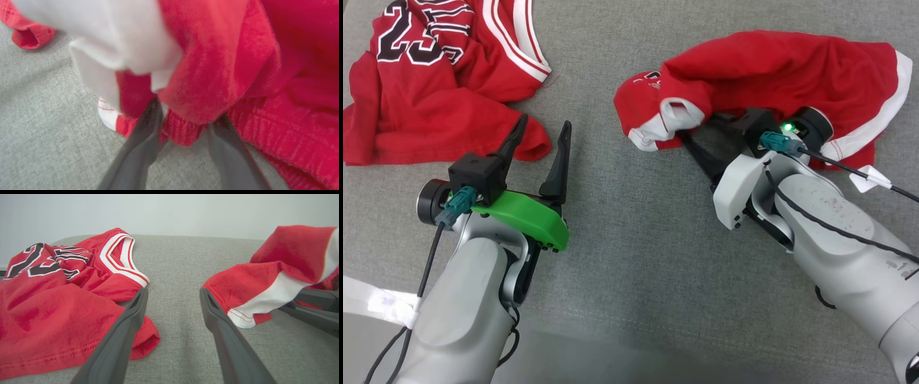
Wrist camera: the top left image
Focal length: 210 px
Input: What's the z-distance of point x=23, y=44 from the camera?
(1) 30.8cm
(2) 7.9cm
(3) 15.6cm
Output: 3
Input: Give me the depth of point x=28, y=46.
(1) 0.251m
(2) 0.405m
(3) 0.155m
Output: 3
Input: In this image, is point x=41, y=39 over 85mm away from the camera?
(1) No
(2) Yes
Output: 2
